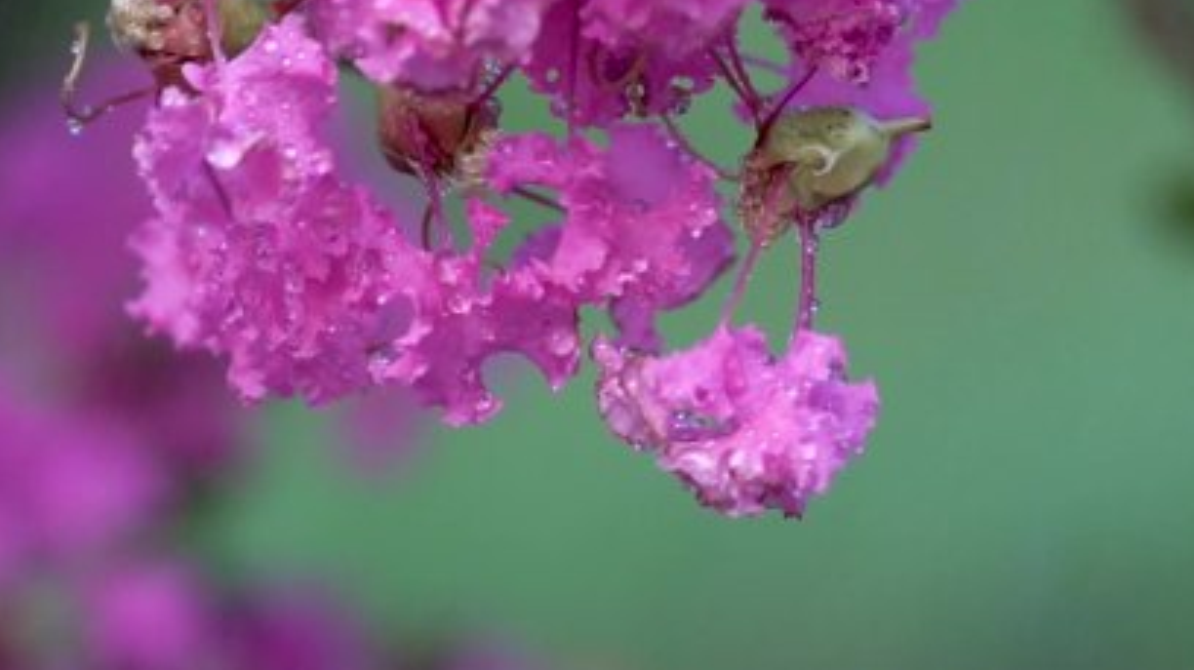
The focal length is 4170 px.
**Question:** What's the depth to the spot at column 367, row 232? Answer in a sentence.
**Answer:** The camera is 27.2 cm from the spot at column 367, row 232.

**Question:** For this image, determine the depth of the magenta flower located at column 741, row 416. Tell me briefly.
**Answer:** Depth: 26.8 cm.

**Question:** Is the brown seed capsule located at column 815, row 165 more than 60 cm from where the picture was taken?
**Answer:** No.

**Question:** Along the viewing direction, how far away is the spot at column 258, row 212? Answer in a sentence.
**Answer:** It's about 27.0 cm away.

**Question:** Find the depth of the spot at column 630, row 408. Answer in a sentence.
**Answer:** Its depth is about 27.1 cm.

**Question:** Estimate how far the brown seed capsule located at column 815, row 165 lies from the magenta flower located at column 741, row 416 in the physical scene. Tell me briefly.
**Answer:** roughly 1.8 cm

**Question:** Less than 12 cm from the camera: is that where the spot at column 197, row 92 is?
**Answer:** No.

